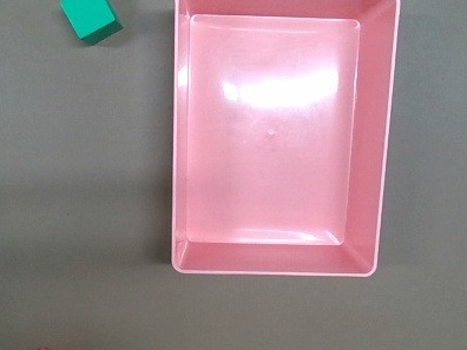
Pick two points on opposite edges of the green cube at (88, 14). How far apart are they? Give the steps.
True size ≈ 4.8 cm
Edges: (72, 24), (108, 4)
Size in the image = √((108 − 72)² + (24 − 4)²) = 41 px
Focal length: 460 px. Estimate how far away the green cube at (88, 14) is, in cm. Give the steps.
Depth = focal length × true size / size in the image = 460 × 4.8 / 41 = 53.9 cm
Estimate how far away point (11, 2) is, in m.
0.57
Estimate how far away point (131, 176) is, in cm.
61.3
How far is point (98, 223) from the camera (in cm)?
62.4
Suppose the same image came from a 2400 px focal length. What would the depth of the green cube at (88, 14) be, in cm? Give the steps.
Depth = focal length × true size / size in the image = 2400 × 4.8 / 41 = 281.0 cm
